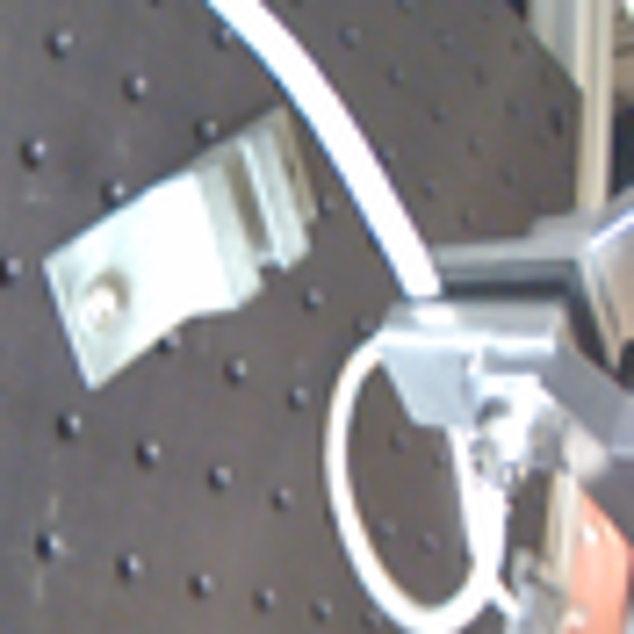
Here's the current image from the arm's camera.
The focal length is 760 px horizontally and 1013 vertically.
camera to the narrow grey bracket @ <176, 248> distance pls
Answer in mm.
Maybe 205 millimeters.
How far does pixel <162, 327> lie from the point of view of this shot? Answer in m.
About 0.206 meters.
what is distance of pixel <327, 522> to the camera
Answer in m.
0.248 meters from the camera.
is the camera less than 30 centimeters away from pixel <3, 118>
Yep.
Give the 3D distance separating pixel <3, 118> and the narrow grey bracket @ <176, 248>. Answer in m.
Straight line: 0.054 meters.
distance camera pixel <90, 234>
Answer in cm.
19.3 centimeters or so.
